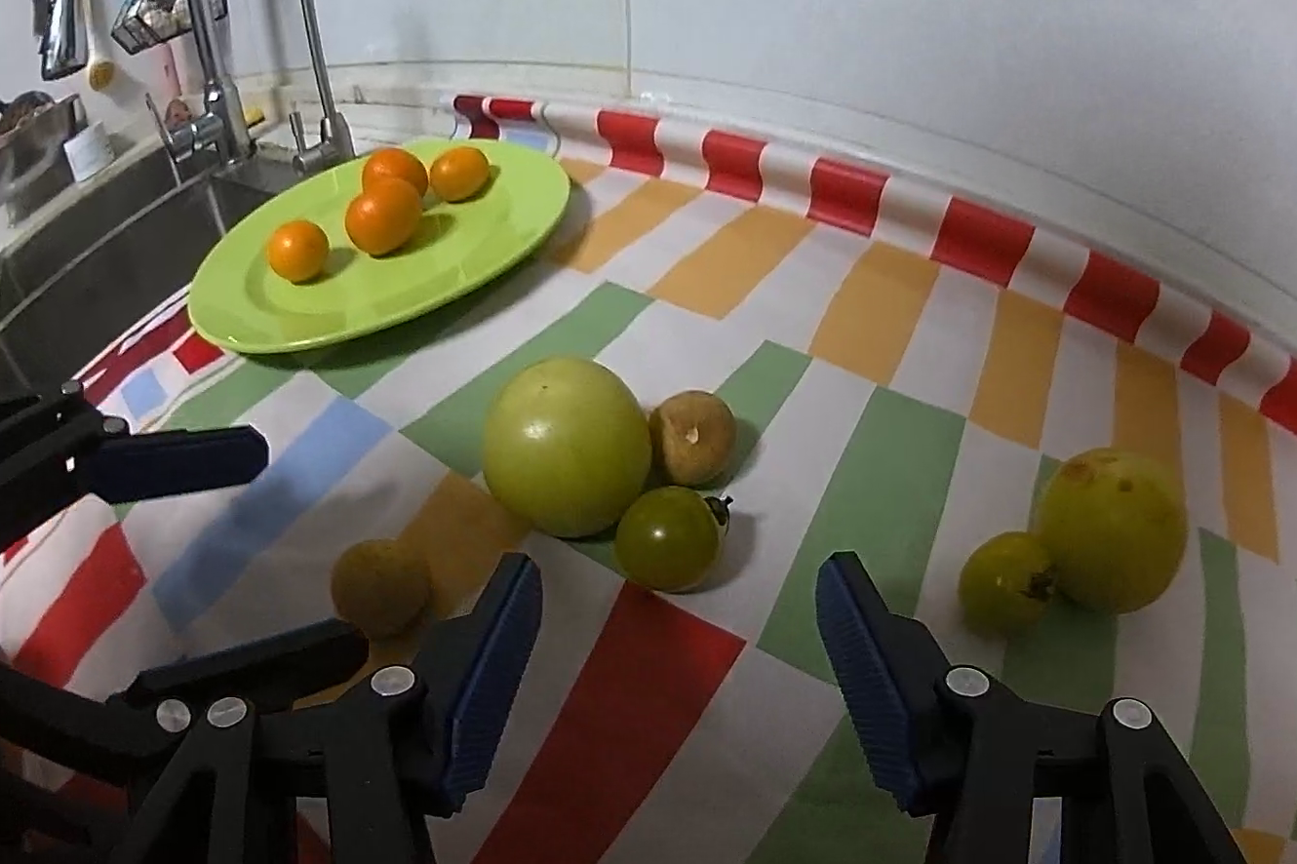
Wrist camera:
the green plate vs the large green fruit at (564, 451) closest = large green fruit
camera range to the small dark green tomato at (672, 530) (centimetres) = 14.6
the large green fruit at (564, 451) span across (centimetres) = 4.6
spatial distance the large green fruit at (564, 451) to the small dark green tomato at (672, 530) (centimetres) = 3.3
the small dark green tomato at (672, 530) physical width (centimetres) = 2.7
